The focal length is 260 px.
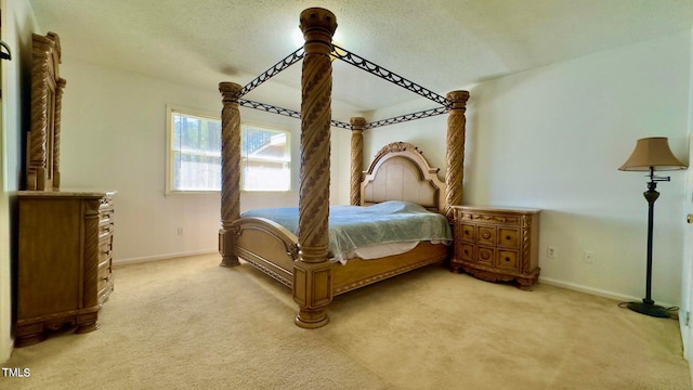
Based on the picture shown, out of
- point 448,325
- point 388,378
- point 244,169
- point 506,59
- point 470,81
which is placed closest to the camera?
point 388,378

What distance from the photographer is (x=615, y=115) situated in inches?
105

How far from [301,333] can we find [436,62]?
10.3 ft

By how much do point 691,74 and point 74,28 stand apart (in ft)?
18.4

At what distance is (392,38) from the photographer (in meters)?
2.58

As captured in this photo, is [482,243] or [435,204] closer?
[482,243]

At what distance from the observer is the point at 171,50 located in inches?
113

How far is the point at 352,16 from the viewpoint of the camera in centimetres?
225

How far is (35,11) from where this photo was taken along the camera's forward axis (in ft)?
7.26

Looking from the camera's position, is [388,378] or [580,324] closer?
[388,378]

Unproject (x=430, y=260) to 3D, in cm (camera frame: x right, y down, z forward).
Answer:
(105, 82, 328)

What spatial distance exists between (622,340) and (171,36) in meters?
4.56

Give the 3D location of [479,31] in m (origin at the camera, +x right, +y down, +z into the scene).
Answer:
(1.24, -1.52, 2.46)

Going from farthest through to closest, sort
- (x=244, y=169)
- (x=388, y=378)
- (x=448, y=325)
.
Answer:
(x=244, y=169) → (x=448, y=325) → (x=388, y=378)

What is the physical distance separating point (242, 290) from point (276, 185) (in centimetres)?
260

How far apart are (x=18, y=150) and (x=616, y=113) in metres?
5.12

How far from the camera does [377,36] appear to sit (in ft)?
8.35

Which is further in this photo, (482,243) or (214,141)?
(214,141)

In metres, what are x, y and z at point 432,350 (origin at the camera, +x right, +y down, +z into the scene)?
(0.56, 1.02, 1.72)

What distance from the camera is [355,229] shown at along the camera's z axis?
2492 mm

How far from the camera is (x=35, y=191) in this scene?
180 cm

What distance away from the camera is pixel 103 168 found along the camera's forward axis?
131 inches

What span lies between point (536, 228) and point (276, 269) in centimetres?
291
